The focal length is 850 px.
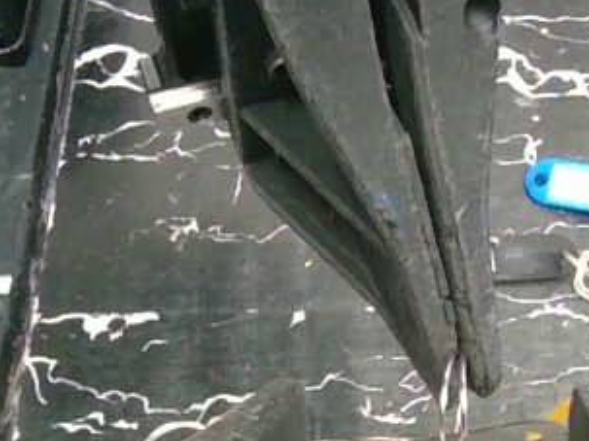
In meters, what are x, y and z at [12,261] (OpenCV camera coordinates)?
(-0.106, 0.017, 0.356)

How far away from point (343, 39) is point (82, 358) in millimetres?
211

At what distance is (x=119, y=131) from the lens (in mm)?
391

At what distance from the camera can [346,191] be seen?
18.0cm

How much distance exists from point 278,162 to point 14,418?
0.543ft

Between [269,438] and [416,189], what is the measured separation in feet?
0.195

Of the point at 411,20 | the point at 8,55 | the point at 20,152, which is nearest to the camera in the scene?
the point at 411,20

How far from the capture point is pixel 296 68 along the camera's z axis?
0.152 meters

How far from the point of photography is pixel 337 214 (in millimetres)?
201

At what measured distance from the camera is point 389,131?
159mm

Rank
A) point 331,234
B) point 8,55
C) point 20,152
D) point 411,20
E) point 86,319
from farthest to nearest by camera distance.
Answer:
point 8,55 > point 20,152 > point 86,319 > point 331,234 > point 411,20

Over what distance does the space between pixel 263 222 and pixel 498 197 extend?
101 millimetres

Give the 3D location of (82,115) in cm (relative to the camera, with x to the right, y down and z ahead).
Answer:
(-8.8, -4.4, 39.7)

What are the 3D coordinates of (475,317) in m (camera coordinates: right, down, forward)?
(0.037, 0.020, 0.170)

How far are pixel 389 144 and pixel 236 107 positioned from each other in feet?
0.141

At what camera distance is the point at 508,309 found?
33.0 cm

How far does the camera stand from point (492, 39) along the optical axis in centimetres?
16.1

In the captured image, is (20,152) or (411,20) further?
(20,152)

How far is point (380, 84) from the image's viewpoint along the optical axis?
0.514ft

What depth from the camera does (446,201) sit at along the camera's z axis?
0.165m

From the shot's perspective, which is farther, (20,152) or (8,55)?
(8,55)
